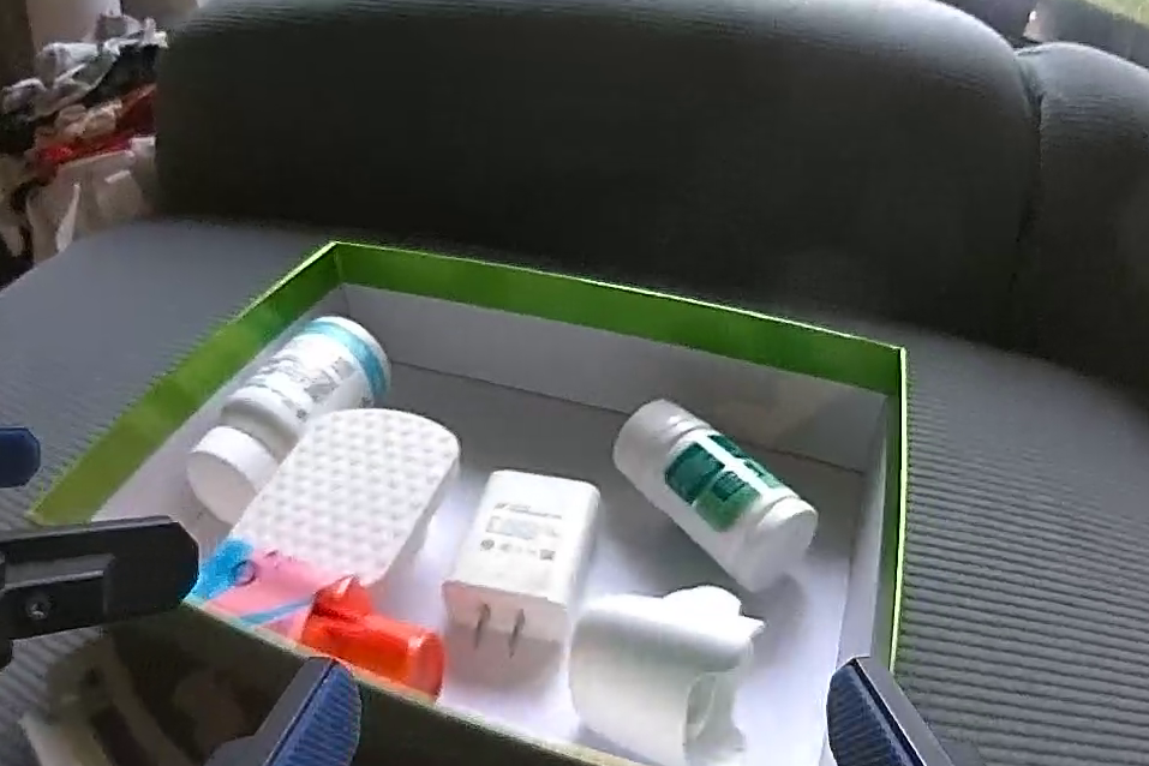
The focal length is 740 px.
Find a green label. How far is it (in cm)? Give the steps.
Position in the image: (710, 474)
Endpoints: (694, 508), (745, 452)
Size in the image = √((745 − 694)² + (508 − 452)²) = 76 px
Physical size ≈ 2.9 cm
Distance from the camera = focal length × physical size / size in the image = 740 × 2.9 / 76 = 28.2 cm
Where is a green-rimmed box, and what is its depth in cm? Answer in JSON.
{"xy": [537, 366], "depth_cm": 35.0}
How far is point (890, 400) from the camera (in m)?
0.28
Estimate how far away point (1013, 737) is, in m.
0.22
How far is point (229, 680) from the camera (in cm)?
20.2
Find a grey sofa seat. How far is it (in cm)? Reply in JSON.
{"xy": [1137, 615], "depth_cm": 26.5}
